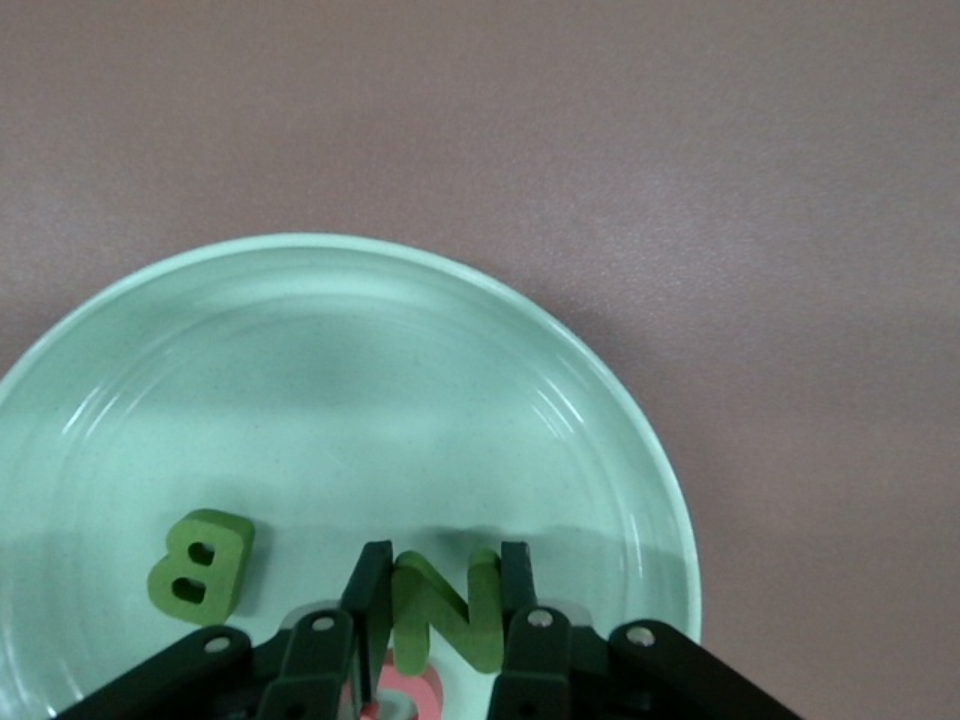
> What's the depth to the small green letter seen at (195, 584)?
17.2 cm
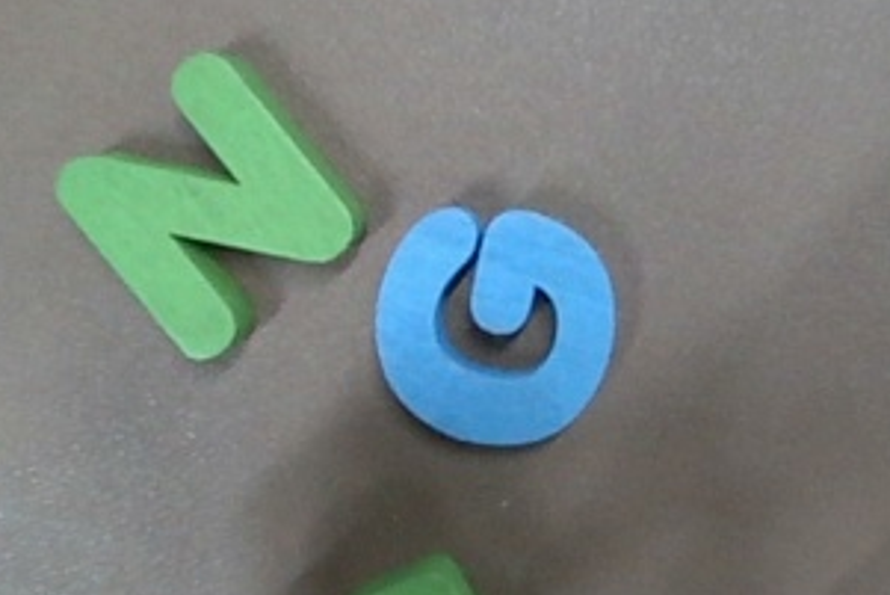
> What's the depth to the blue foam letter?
15.0 cm
